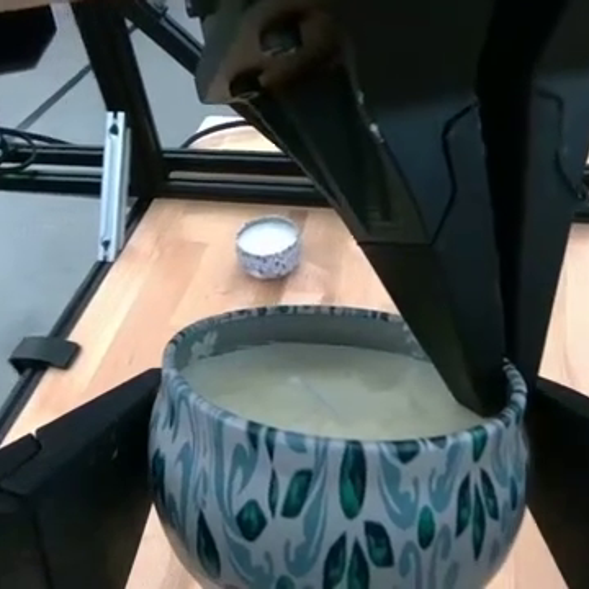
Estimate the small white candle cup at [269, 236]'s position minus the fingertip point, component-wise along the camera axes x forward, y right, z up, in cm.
(38.7, -1.8, 7.6)
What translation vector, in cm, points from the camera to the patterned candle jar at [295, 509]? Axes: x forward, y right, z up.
(6.8, 0.2, -2.7)
